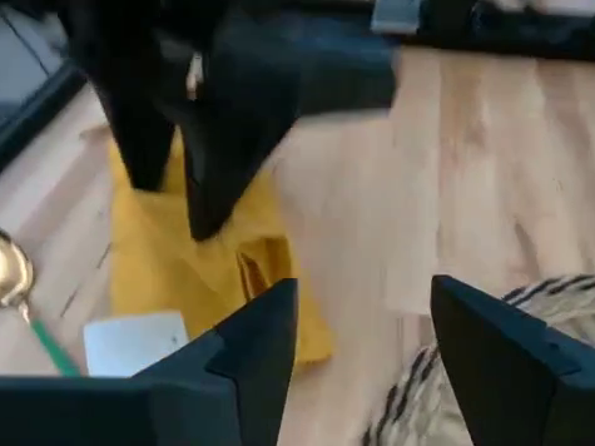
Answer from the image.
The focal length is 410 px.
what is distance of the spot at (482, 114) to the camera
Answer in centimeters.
36.8cm.

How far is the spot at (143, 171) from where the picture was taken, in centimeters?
20.7cm.

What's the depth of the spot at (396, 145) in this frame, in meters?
0.348m.

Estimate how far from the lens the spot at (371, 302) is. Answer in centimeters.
25.9cm.

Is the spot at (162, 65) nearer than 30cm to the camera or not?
Yes.

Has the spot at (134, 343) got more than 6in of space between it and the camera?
Yes.

